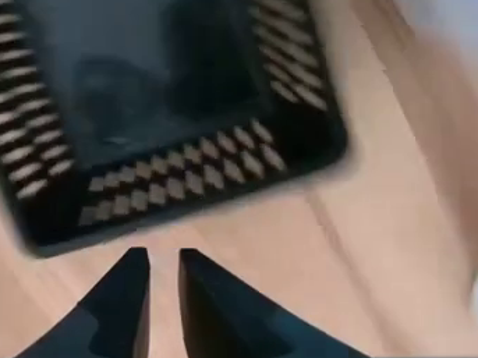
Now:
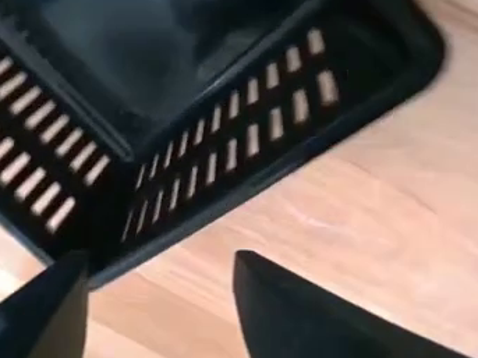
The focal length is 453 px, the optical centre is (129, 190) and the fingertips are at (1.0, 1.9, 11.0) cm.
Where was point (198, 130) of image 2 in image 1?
[152, 162]
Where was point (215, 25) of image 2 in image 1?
[188, 100]
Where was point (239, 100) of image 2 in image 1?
[192, 150]
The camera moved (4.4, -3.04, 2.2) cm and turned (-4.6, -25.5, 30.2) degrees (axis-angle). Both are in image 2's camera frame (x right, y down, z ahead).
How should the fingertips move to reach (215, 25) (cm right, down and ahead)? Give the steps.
In image 1: (188, 100)
Lens distortion: small
Without the rotation = (188, 100) rotated by (4.6, 25.5, -30.2) degrees = (336, -33)
Parallax in x = 336 - 215 = 121 px
Pixels from centre = 336 - 129 = 207 px
Depth = (focal length × move right - pixels from centre × move ahead) / parallax = (453 × 4.4 - 207 × 2.2) / 121 = (1993.2 - 455.4) / 121 = 1537.8 / 121 = 12.7 cm
Right of the camera = (x - centre x) × depth / focal length = (215 - 129) × 12.7 / 453 = 2.4 cm
Down from the camera = (y - centre y) × depth / focal length = (25 - 190) × 12.7 / 453 = -4.6 cm
Offset = (right, down, depth) - fingertips = (2.4, -4.6, 12.7) - (1.0, 1.9, 11.0) = (1.4, -6.5, 1.7) cm
If I closed now, would that point be between the fingertips? no
